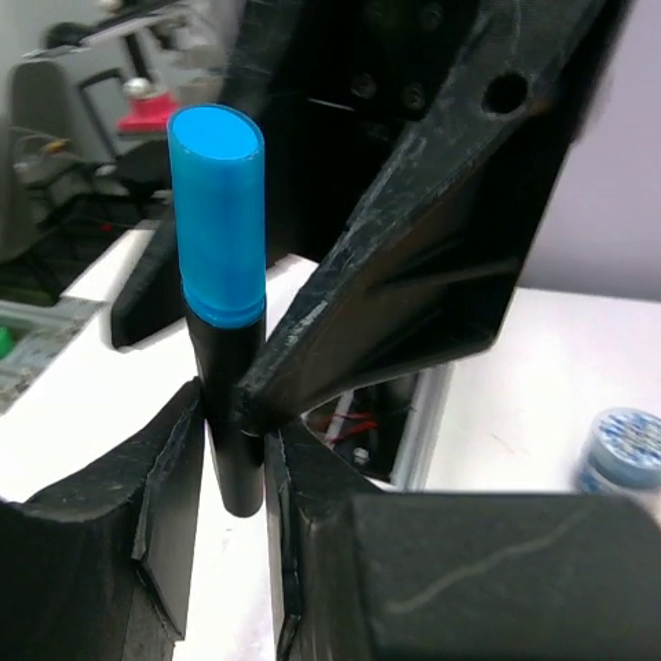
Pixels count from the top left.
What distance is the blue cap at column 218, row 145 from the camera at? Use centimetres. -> Around 8.7 cm
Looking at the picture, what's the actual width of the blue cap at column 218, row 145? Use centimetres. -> Around 1.5 cm
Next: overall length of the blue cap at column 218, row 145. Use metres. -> Around 0.041 m
